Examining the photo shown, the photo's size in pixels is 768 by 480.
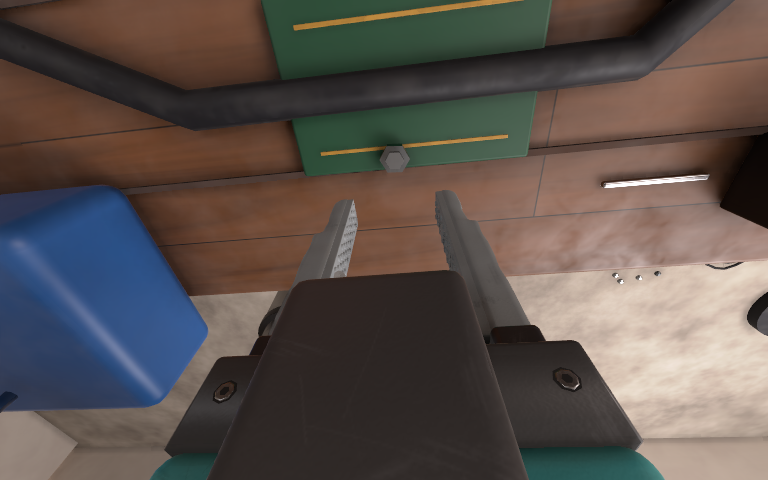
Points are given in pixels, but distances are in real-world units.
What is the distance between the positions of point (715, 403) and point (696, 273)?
1202 millimetres

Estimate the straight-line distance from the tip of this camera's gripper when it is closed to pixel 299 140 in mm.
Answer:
131

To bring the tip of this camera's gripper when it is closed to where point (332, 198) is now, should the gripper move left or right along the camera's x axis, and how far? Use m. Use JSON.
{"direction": "left", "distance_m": 0.058}

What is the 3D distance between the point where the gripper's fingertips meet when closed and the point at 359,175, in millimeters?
115

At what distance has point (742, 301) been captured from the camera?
1.321 m

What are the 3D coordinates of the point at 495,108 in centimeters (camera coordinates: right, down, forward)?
(8.9, -10.5, 22.9)

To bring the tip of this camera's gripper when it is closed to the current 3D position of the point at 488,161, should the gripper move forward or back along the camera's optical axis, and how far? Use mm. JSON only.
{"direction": "forward", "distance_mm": 92}

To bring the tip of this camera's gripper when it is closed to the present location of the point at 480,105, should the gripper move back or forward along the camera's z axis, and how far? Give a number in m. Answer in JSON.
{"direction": "forward", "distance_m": 0.061}

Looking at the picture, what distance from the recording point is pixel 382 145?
24.7cm

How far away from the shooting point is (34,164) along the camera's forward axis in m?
0.275

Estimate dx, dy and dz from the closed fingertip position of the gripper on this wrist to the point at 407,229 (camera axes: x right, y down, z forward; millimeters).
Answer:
(18, 8, 133)

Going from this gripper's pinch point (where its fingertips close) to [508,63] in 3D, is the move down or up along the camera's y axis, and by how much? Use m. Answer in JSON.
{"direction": "up", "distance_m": 0.108}

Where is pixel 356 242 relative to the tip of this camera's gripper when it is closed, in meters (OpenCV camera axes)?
(-0.036, 0.021, 0.143)

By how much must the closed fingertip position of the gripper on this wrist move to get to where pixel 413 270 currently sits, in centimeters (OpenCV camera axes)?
(2.7, 5.4, 16.1)

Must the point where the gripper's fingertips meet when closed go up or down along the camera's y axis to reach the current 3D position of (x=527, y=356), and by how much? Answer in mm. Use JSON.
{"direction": "down", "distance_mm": 42}

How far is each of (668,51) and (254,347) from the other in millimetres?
306

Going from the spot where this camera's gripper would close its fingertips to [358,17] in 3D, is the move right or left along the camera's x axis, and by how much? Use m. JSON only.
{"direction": "left", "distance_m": 0.024}

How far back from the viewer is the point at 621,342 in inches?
58.76

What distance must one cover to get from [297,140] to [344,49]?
0.080m

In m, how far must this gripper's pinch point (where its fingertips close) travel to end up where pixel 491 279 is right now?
0.086
